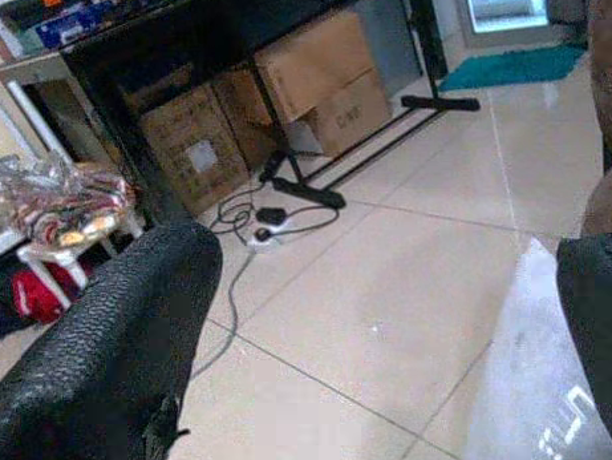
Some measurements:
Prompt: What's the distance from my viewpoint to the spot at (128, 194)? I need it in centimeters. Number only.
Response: 149.4

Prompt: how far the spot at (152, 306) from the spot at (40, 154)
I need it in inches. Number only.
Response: 82.8

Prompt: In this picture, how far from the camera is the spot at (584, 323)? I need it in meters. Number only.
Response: 0.087

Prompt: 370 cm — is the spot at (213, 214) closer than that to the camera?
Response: yes

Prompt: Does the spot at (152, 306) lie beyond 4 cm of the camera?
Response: yes

